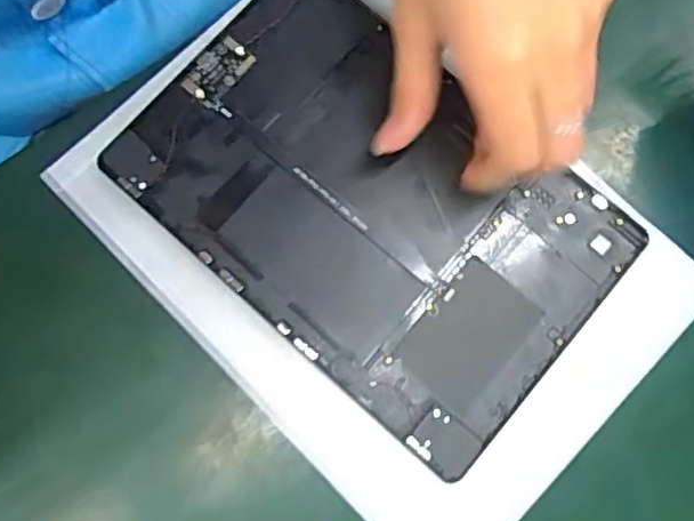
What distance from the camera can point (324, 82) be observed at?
13.61 inches

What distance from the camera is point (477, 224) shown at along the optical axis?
331mm

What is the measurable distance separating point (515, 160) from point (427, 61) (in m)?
0.055

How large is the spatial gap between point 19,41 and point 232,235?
171mm

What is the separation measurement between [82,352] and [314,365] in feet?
0.408

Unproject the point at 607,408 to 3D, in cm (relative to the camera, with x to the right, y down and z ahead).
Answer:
(12.9, 7.2, 32.6)

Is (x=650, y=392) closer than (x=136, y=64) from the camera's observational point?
Yes

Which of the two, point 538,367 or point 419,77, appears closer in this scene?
point 419,77

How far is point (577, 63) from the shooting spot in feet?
0.804

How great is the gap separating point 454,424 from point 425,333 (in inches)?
1.76

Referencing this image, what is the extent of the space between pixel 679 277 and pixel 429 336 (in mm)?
129

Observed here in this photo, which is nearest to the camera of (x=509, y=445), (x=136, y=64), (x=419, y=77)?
(x=419, y=77)

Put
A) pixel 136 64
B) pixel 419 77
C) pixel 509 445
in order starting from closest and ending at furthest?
pixel 419 77 < pixel 509 445 < pixel 136 64

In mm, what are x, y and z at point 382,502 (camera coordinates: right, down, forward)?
(18, 111, 318)

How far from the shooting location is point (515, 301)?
32.7 cm

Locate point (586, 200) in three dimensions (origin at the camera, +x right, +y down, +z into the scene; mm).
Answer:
(122, -31, 329)

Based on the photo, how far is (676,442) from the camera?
0.326m

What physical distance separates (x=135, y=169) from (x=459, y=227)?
0.166m

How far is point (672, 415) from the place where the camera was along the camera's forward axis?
33.0cm

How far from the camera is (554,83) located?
0.247 metres

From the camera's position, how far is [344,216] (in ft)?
1.091

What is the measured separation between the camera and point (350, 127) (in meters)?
0.343

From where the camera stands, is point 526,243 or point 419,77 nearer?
point 419,77
